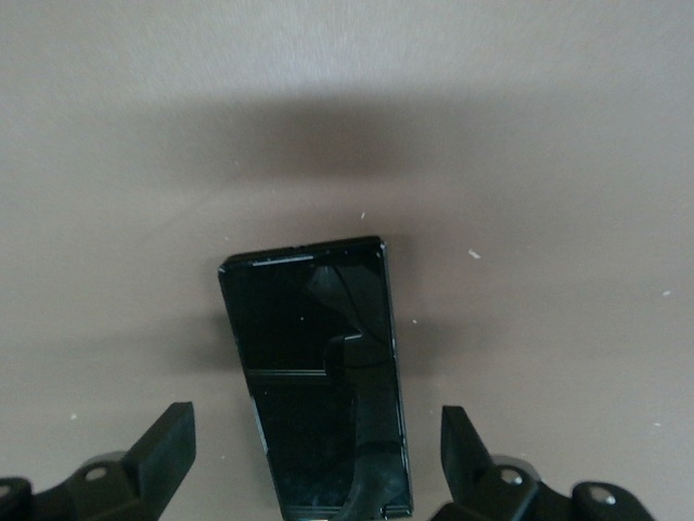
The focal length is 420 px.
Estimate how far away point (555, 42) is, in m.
0.157
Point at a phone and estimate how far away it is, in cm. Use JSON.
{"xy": [309, 309], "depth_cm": 18.2}
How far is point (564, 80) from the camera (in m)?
0.161
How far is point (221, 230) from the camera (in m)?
0.180
